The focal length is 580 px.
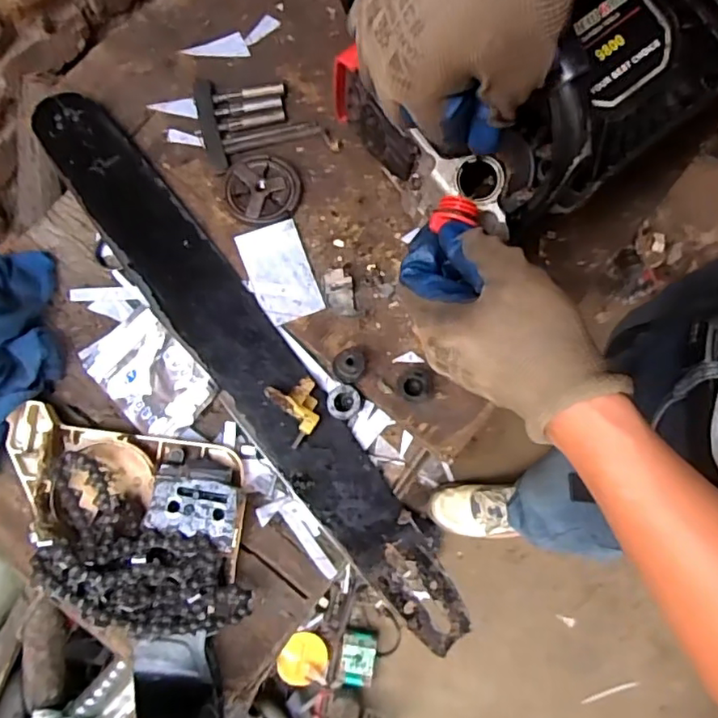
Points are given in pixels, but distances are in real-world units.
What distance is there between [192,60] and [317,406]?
338mm

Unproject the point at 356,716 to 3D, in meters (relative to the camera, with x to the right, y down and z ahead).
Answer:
(-0.005, 0.670, 1.084)

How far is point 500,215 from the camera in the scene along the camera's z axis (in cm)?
35.8

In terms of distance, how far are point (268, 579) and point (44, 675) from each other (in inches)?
28.88

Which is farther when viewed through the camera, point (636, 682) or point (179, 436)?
point (636, 682)

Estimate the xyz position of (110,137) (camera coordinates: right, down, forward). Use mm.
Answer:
(-211, -188, 491)

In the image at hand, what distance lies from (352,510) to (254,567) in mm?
83

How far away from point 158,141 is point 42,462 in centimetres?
28.4

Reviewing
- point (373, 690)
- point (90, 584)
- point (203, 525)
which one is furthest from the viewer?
point (373, 690)

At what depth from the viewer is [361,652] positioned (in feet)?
3.714

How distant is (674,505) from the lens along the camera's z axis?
27.0 cm

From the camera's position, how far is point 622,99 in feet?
1.040

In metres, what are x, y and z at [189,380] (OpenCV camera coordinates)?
(-0.131, 0.017, 0.448)

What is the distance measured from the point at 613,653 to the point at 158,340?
45.09 inches

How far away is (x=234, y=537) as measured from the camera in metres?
0.409

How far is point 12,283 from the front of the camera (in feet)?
1.461

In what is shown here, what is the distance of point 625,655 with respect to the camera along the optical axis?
1158mm

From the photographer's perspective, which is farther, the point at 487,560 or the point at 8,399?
the point at 487,560

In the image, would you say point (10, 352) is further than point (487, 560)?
No

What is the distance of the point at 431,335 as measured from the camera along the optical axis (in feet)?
1.031

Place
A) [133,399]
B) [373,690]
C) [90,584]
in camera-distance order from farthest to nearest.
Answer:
[373,690], [133,399], [90,584]

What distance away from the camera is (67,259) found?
486mm

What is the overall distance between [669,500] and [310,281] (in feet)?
0.996
